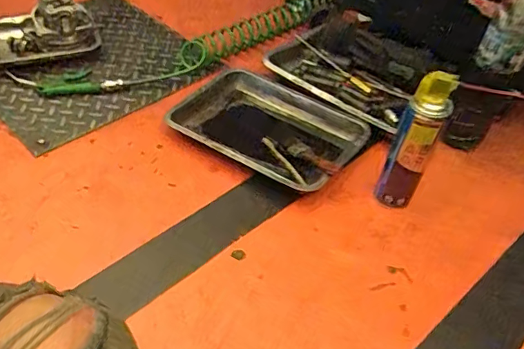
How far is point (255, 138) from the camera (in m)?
0.94
